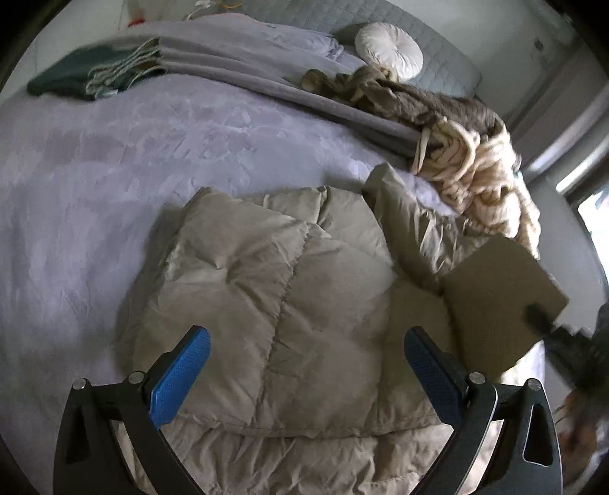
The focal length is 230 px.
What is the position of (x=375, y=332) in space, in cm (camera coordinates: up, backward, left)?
(-6.1, -18.7, -5.9)

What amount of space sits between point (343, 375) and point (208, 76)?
1.746ft

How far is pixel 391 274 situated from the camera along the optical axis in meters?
0.227

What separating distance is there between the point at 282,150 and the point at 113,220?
228 mm

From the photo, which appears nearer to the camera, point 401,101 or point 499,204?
point 401,101

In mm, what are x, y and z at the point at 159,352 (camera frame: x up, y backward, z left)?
(-57, -117, 91)

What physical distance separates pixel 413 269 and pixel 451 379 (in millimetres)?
198

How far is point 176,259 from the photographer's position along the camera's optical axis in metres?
0.149

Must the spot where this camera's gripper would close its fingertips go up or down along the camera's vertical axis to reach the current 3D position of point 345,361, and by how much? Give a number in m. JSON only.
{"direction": "down", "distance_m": 0.040}

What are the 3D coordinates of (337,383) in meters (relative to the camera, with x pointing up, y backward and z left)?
(-0.087, -0.149, -0.022)

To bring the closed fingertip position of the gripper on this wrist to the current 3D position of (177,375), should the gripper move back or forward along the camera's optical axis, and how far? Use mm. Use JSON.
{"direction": "back", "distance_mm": 57}

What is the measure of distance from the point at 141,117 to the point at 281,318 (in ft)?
1.083

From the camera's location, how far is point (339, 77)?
0.416m

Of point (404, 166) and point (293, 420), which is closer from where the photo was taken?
point (293, 420)

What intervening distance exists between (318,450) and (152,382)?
0.132 meters

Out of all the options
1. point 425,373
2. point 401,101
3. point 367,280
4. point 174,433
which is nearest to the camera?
point 425,373

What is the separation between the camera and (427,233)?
24.3 cm

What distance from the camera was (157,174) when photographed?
0.663ft

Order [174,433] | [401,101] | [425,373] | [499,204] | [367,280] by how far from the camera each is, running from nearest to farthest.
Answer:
[425,373]
[174,433]
[367,280]
[401,101]
[499,204]

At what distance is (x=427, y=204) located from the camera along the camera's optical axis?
414 mm

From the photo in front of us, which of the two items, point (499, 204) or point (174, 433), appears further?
point (499, 204)

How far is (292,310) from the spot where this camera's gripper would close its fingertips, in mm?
35

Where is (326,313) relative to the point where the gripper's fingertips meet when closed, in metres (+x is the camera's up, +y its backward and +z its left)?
(-0.005, -0.042, -0.016)

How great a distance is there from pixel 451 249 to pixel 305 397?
10.12 inches

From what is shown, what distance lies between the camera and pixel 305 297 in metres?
0.171

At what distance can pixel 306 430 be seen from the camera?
130mm

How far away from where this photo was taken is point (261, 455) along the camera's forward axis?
116 millimetres
